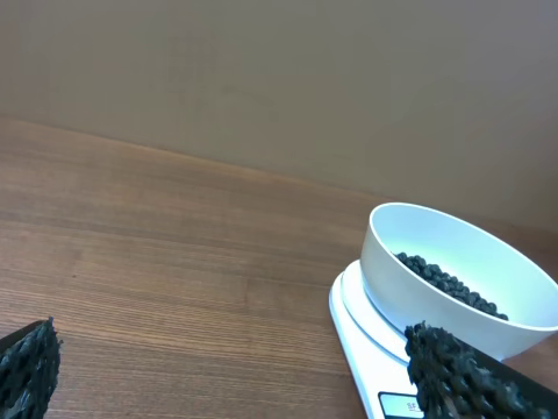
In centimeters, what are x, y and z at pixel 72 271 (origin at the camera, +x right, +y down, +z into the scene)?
(-18.1, 5.5, 31.5)

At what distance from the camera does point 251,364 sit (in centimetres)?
29.6

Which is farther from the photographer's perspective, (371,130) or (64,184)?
(371,130)

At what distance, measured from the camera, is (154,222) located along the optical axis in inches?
16.25

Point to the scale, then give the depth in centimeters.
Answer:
[364, 332], 33.1 centimeters

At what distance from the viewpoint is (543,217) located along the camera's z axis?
768 millimetres

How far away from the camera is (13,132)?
48.9 centimetres

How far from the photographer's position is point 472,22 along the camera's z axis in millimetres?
565

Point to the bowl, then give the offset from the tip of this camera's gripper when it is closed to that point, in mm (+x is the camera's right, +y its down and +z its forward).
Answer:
(465, 281), offset (203, 40, 315)

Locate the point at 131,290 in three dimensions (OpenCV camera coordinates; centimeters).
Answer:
(-12.9, 7.1, 31.9)

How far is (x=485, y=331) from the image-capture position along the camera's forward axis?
0.269 m

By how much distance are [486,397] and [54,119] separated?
0.628 m

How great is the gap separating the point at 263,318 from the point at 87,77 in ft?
1.413

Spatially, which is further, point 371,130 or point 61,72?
point 371,130

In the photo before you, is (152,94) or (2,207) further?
(152,94)

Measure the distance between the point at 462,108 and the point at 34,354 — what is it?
0.678m

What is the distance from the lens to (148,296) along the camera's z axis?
1.050 ft

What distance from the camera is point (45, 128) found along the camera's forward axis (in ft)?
1.730

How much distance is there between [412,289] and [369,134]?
0.392 m
